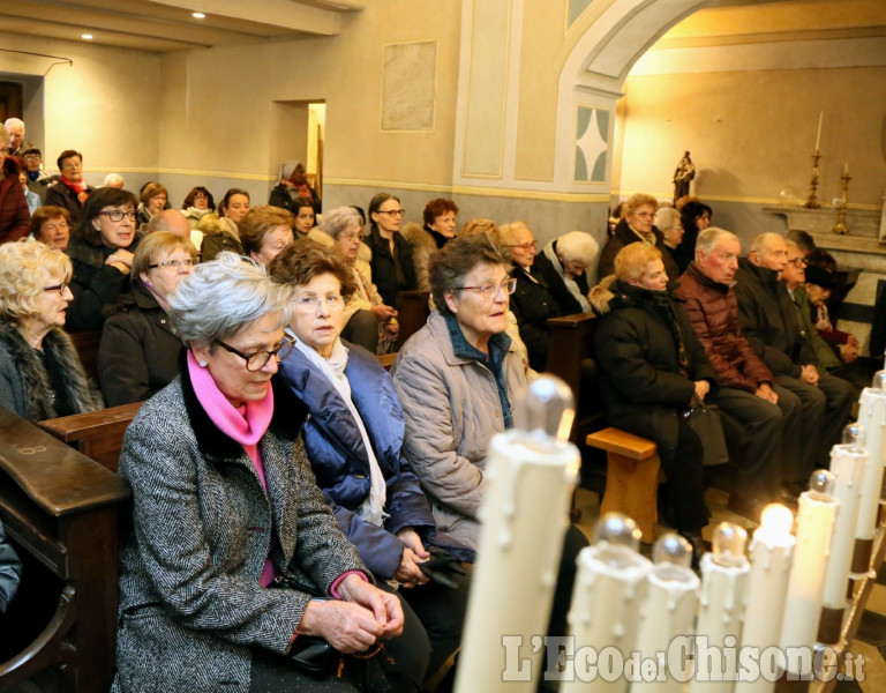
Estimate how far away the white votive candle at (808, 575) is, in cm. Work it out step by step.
Edge pixels: (823, 471), (793, 679)
True size ~ 26.6 cm
Size in the image = sqrt((823 - 793)**2 + (679 - 471)**2) = 210 px
Focal length ~ 840 px
Distance from the camera = focal length * true size / size in the image = 840 * 26.6 / 210 = 106.4 cm
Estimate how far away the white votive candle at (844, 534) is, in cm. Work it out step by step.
Edge pixels: (851, 425), (833, 644)
True size ~ 33.7 cm
Size in the image = sqrt((851 - 833)**2 + (644 - 425)**2) = 220 px
Distance from the camera = focal length * true size / size in the image = 840 * 33.7 / 220 = 128.7 cm
